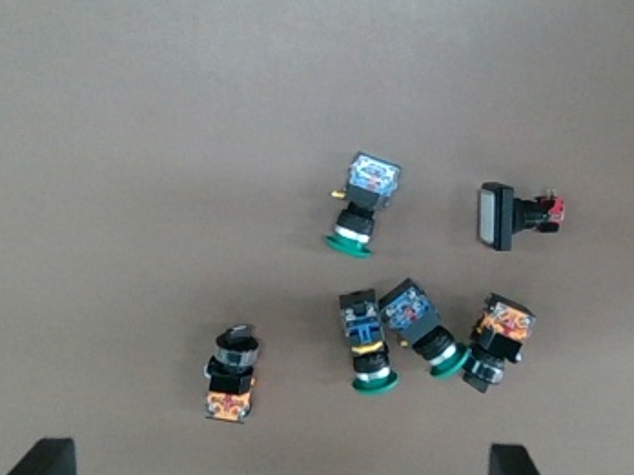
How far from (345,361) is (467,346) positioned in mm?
103

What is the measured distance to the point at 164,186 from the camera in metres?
0.57

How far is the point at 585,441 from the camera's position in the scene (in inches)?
24.52

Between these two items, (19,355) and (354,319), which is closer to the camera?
(354,319)

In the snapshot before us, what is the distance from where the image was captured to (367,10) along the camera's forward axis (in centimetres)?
53.8

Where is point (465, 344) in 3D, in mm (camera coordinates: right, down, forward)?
(124, 89, 589)

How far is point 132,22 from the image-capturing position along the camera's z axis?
0.54 metres

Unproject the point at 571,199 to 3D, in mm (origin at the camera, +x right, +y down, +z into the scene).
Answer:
(209, -32, 573)

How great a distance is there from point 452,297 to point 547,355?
0.325 ft

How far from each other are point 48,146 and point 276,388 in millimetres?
274

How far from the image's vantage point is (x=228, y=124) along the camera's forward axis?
1.833ft

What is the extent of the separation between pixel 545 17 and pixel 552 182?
13.2 cm

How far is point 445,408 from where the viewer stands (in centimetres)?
61.5

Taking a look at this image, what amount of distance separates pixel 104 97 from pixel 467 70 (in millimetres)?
287

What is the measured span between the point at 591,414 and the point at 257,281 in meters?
0.31

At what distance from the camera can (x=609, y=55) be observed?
546 millimetres

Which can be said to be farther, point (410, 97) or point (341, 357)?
point (341, 357)

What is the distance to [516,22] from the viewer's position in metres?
0.54

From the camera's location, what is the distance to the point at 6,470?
2.062 feet

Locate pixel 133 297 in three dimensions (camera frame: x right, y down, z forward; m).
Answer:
(-0.151, 0.049, 0.592)

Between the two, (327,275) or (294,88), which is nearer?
(294,88)
